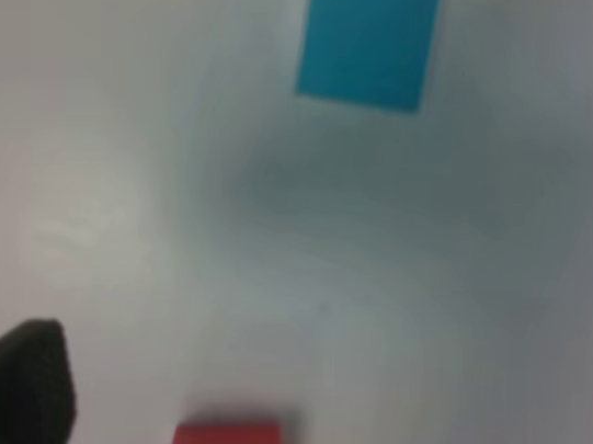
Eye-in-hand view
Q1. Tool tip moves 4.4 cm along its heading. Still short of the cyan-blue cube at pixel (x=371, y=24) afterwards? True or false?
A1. True

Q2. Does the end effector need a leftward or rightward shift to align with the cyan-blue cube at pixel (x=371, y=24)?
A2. The answer is right.

